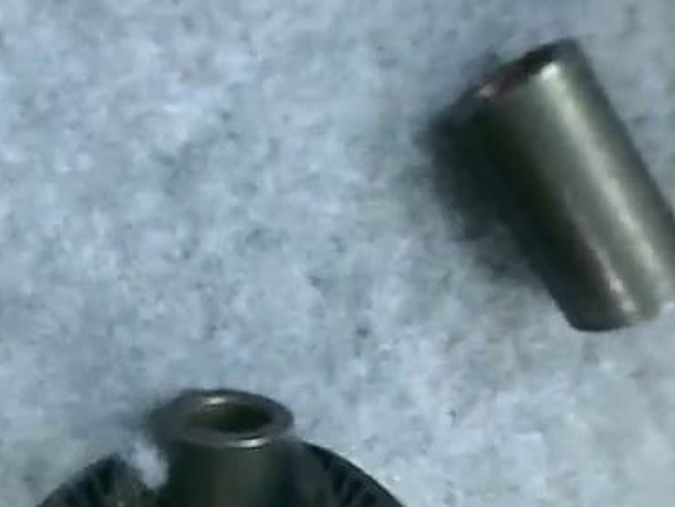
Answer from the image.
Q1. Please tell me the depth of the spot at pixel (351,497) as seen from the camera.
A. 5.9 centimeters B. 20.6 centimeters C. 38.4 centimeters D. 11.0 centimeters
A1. D

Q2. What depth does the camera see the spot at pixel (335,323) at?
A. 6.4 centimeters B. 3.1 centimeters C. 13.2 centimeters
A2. C

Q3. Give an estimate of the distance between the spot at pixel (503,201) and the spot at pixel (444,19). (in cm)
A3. 2.8 centimeters

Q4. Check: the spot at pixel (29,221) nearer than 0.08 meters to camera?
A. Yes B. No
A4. B

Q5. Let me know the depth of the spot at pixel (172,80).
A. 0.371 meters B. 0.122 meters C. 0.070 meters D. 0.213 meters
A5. B

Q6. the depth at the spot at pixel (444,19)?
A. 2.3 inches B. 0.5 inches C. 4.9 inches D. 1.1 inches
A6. C

